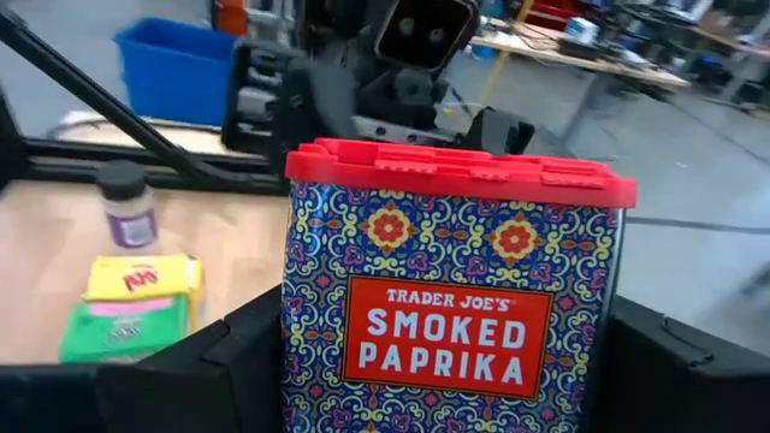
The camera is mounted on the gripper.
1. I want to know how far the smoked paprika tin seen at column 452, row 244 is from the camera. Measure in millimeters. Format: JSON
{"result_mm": 67}
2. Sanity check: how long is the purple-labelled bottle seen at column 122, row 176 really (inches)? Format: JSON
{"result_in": 3.9}
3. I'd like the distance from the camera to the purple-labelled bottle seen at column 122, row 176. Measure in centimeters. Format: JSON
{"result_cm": 39.7}
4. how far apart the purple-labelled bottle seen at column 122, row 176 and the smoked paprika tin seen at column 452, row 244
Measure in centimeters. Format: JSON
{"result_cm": 43.8}
